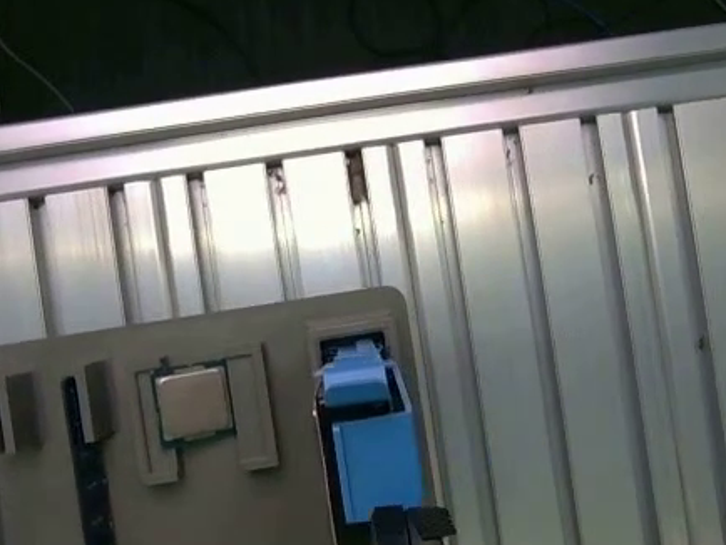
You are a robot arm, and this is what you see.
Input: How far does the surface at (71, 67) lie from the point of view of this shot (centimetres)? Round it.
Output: 118 cm
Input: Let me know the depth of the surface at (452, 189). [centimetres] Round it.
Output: 33 cm
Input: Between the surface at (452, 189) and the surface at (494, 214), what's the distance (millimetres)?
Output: 25 mm
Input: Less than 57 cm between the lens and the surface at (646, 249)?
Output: Yes
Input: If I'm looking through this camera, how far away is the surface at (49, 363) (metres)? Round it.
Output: 0.32 m
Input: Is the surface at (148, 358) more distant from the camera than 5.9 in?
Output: Yes
